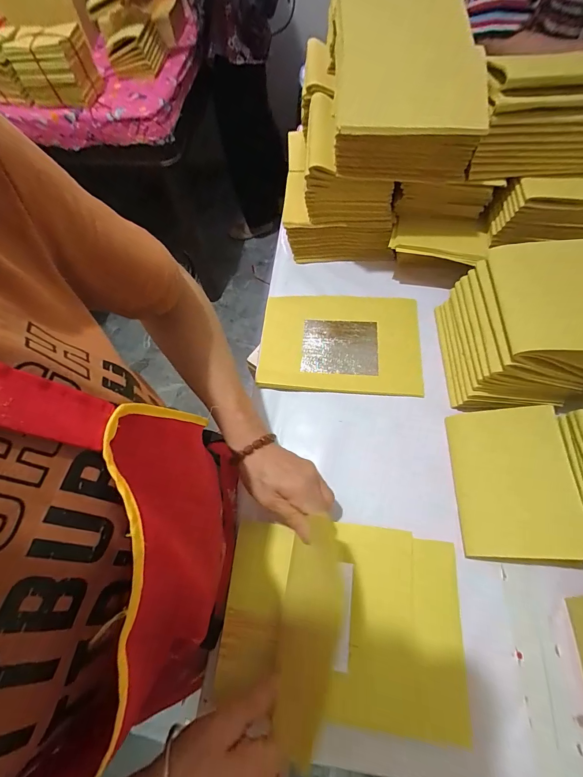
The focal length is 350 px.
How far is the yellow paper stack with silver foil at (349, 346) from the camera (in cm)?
49.4
